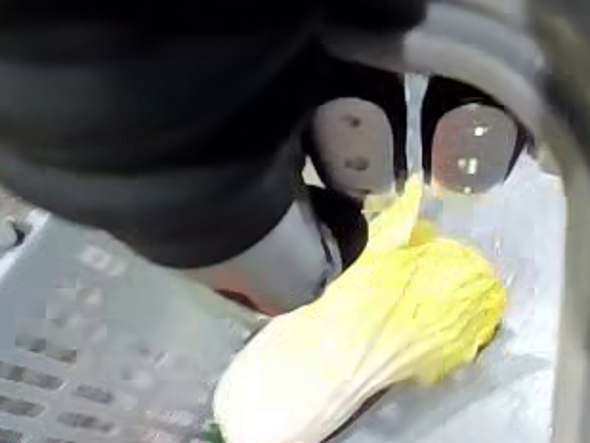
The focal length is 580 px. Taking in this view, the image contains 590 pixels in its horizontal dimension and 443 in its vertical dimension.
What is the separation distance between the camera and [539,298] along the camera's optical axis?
0.326 m

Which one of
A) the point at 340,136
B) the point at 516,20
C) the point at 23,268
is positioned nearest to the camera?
the point at 516,20

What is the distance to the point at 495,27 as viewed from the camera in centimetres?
5.9

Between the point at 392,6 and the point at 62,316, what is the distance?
11.38 inches

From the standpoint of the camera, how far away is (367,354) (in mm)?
305

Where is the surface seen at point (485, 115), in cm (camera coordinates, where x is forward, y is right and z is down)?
(8.7, 3.0, -1.6)

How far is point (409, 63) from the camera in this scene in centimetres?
6.7

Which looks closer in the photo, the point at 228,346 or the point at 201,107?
the point at 201,107

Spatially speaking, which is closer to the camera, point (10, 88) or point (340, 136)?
point (10, 88)

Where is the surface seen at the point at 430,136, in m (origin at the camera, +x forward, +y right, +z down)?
(0.095, 0.023, -0.014)

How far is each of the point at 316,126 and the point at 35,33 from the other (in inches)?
1.84

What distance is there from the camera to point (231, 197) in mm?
76

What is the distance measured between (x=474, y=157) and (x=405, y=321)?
0.731 ft

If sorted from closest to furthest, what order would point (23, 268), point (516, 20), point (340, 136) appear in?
1. point (516, 20)
2. point (340, 136)
3. point (23, 268)

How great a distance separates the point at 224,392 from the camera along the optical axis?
34.0 centimetres

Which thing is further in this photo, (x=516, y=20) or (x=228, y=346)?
(x=228, y=346)

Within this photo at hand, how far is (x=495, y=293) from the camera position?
318 millimetres

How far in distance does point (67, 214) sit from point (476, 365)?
0.983ft

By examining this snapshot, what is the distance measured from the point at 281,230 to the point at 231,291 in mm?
17

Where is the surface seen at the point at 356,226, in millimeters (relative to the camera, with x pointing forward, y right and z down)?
(116, 13, 1)

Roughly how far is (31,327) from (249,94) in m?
0.278

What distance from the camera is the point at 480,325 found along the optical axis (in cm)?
31.8

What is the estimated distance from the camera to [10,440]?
1.059 feet
